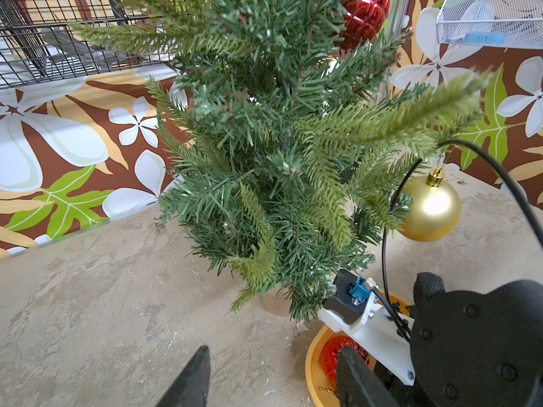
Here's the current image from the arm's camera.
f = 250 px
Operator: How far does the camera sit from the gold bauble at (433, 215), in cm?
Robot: around 21.5 centimetres
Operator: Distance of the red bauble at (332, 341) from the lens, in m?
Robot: around 0.301 metres
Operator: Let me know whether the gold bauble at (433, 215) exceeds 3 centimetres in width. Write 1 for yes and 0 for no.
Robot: 1
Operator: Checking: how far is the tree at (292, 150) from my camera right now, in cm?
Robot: around 18.6 centimetres
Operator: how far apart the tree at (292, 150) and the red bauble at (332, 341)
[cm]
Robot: around 22.6 centimetres
